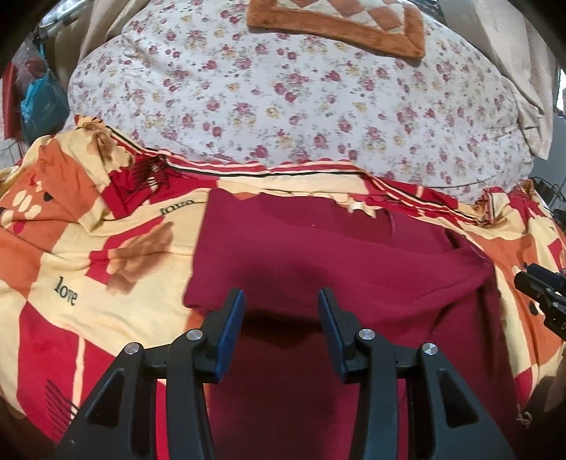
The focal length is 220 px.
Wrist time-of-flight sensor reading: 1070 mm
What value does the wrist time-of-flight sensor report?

1070 mm

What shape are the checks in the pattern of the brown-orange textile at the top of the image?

Diamond-shaped

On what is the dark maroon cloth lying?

A multicoloured patterned sheet

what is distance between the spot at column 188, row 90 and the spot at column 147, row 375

47.2 cm or so.

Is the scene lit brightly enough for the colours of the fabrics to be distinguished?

Yes, the scene is lit well enough for the fabric colours to be clearly distinguished.

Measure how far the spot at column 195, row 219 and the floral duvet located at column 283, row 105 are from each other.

roughly 25.9 cm

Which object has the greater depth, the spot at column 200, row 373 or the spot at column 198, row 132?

I'd go with the spot at column 198, row 132.

